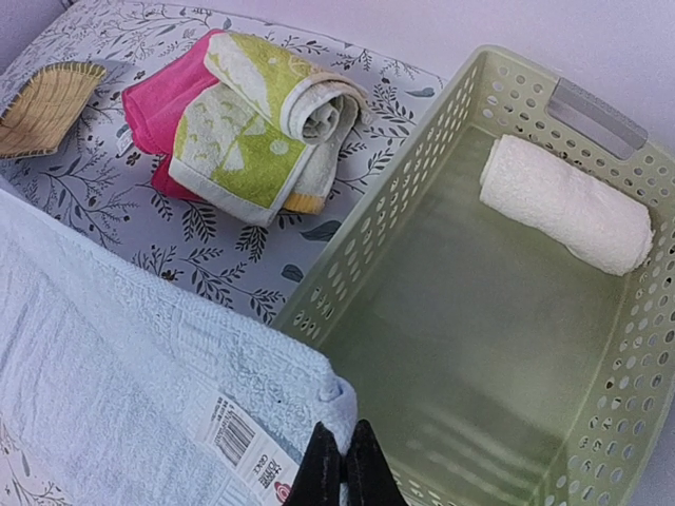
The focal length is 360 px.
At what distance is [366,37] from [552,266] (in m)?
0.280

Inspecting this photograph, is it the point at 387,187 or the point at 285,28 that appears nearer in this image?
the point at 387,187

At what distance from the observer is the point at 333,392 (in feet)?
0.290

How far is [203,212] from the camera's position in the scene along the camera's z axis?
0.282m

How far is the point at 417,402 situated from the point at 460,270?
3.76 inches

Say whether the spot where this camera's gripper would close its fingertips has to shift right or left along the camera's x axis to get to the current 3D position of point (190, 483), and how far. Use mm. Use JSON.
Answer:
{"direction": "left", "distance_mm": 108}

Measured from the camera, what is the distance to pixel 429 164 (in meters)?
0.248

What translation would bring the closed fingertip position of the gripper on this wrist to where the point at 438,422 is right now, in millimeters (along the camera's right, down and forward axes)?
(63, 59, 116)

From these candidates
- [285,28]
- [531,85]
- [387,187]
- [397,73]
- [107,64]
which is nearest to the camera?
[387,187]

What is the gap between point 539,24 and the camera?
20.7cm

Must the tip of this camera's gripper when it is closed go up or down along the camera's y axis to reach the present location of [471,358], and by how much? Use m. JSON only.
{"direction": "down", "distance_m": 0.020}

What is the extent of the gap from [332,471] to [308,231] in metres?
0.209

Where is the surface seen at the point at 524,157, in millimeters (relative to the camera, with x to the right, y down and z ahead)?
(126, -64, 217)

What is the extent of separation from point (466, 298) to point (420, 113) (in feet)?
0.555

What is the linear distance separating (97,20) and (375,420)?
0.738m

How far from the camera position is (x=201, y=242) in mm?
272

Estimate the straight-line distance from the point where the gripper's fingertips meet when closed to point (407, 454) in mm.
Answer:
142

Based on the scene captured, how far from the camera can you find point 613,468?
0.134 m

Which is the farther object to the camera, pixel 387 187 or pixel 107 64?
pixel 107 64

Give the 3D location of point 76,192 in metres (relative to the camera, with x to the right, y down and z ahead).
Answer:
(-0.278, -0.062, 0.307)

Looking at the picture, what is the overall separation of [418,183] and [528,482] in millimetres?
225

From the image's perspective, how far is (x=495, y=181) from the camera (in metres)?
0.227

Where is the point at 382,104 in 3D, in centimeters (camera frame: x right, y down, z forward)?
(3.9, -13.2, 30.6)

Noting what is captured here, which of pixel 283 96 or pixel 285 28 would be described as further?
pixel 285 28

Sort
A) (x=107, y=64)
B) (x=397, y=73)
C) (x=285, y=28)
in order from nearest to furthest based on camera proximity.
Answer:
1. (x=397, y=73)
2. (x=285, y=28)
3. (x=107, y=64)

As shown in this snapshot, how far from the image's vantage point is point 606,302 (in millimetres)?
223

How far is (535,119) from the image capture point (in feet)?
0.792
